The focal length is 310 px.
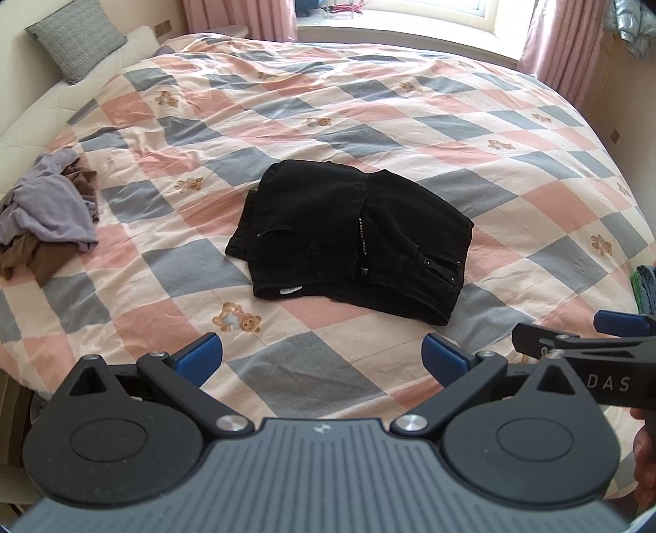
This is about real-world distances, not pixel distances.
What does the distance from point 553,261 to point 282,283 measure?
1.678 feet

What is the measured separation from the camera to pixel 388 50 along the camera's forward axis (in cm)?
98.0

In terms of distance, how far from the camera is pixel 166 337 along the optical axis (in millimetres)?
423

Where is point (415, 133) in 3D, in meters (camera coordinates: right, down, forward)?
(0.223, -0.322, 0.687)

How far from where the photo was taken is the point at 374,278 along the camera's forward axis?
1.435 ft

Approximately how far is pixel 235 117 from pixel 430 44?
1.416 metres

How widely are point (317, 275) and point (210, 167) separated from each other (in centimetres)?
37.7

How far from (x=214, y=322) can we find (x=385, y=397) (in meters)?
0.271

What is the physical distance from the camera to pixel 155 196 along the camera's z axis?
1.970ft

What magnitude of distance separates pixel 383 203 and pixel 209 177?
38.3cm

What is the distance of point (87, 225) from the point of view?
488 millimetres

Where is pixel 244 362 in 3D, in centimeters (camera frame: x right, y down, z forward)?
(-11.3, 13.9, 40.8)

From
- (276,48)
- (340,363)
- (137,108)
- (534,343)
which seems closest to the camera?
(534,343)

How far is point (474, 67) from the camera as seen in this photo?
914 millimetres

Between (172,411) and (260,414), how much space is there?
1.154ft

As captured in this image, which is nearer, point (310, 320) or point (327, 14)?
point (310, 320)

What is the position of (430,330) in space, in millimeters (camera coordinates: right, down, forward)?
(151, 96, 415)

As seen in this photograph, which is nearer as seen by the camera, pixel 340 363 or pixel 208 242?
pixel 340 363

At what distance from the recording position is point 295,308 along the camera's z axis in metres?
0.451

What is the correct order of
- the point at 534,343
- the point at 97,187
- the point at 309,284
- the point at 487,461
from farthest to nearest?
the point at 97,187, the point at 309,284, the point at 534,343, the point at 487,461

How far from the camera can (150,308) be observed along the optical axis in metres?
0.446

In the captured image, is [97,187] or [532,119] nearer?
[97,187]

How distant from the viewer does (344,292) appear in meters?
0.454
